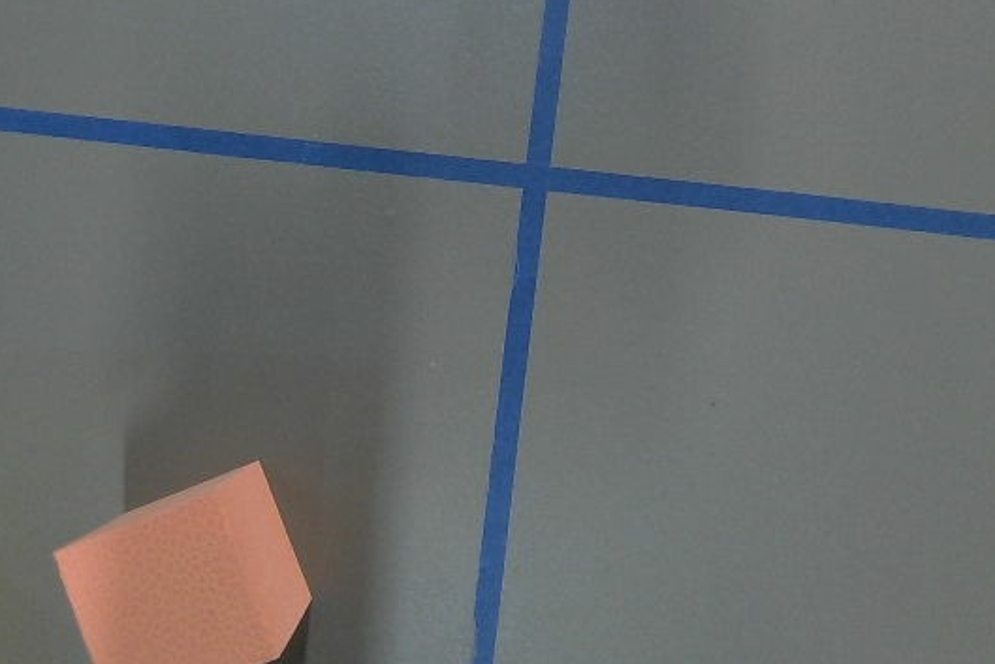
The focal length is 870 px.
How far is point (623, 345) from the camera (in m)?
0.355
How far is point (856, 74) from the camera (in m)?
0.355
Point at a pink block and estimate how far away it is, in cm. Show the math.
Position in the image: (187, 589)
Opposite edges: (81, 632), (293, 549)
Apparent span = √((293 − 81)² + (632 − 549)²) = 228 px
True span ≈ 8.1 cm
Distance from the camera = focal length × true span / apparent span = 870 × 8.1 / 228 = 30.9 cm
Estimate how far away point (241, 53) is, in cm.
36.2
